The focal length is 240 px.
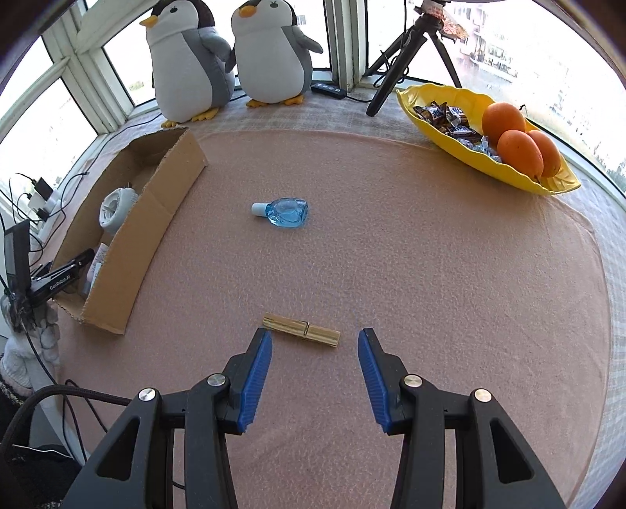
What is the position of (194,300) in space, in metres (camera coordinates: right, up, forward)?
(-0.113, -0.027, 0.208)

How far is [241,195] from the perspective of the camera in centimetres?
25.3

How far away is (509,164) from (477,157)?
0.08 metres

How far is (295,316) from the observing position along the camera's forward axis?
0.19 m

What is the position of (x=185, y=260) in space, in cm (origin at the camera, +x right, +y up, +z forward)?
(-13.5, 1.2, 22.7)

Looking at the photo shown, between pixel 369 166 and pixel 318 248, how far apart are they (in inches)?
4.76

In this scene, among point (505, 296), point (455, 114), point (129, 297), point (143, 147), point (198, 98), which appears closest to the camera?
point (505, 296)

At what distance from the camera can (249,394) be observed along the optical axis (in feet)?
0.25

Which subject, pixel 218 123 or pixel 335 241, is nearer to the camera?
pixel 335 241

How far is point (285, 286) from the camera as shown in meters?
0.20

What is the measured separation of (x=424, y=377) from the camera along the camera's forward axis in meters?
0.16

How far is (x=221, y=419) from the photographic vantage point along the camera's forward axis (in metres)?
0.06

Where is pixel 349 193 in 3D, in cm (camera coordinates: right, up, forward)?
(3.6, 8.1, 23.7)

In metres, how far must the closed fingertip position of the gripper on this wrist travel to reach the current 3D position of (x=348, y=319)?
0.06

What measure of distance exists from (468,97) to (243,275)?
16.81 inches

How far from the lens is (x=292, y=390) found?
0.554ft

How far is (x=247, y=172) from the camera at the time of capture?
268mm

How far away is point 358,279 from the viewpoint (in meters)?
0.20

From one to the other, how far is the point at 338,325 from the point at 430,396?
121 mm

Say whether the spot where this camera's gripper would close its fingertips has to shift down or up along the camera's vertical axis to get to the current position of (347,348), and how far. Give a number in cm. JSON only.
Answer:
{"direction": "down", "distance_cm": 2.2}

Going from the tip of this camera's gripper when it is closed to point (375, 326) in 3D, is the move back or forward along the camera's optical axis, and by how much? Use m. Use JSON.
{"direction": "forward", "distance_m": 0.053}

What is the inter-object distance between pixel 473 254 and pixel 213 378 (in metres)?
0.23

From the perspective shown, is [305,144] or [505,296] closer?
[505,296]

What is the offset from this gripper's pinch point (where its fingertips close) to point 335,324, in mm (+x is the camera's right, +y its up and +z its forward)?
(16, -5, 57)

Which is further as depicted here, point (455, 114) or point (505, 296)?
point (455, 114)

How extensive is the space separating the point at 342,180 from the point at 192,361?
0.764 feet

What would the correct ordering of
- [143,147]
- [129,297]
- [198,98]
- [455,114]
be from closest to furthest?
1. [129,297]
2. [455,114]
3. [143,147]
4. [198,98]
